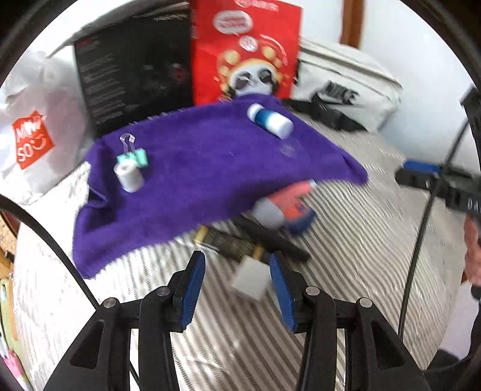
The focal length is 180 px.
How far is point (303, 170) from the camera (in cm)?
19.5
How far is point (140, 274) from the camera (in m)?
0.151
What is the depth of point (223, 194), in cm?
16.6
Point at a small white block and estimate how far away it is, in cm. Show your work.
Position in the image: (249, 281)
Opposite edges: (235, 270), (268, 286)
Span in pixels = sqrt((268 - 235)**2 + (286 - 270)**2) = 37 px
Actual span ~ 2.8 cm
Distance from the camera = focal length * actual span / span in pixels = 180 * 2.8 / 37 = 13.6 cm
